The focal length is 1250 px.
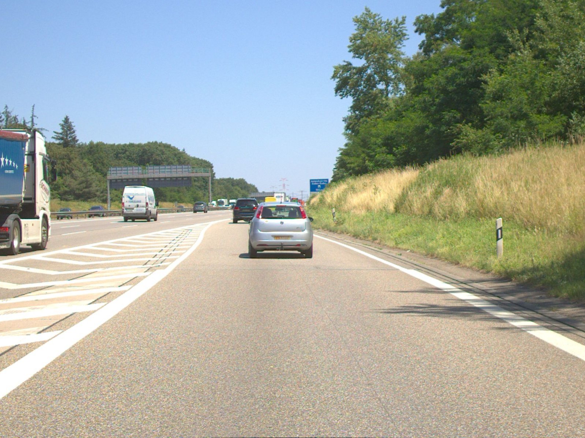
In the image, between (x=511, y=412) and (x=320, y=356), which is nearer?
(x=511, y=412)

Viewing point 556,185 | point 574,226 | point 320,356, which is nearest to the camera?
point 320,356

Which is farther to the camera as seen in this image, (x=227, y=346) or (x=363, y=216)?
(x=363, y=216)

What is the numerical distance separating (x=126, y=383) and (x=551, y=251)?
52.2 feet

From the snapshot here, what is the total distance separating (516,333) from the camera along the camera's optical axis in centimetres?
1455

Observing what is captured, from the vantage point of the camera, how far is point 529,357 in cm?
1233

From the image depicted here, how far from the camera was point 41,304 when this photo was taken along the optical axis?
18.7 m

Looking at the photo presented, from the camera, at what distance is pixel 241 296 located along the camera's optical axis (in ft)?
65.7

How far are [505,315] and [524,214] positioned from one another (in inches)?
649

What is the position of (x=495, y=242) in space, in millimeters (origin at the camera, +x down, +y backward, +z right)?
(573, -30123, 4884)

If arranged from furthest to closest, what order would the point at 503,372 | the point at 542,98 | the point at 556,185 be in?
the point at 542,98 → the point at 556,185 → the point at 503,372

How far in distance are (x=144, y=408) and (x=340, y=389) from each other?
1792 mm

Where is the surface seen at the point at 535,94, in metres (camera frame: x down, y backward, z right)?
(-5.34, -54.14, 10.50)

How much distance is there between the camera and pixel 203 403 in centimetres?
959

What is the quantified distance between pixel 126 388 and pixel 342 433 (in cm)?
266

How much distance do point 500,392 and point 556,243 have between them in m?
16.9

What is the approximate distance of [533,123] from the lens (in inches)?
2134

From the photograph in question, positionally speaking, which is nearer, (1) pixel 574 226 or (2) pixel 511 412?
(2) pixel 511 412

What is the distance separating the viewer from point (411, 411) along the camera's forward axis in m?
9.15

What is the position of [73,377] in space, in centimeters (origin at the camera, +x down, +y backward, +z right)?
(139, -1102, -193)

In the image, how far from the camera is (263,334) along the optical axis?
565 inches

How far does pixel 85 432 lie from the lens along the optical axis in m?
8.30

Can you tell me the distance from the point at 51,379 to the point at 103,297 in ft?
29.3
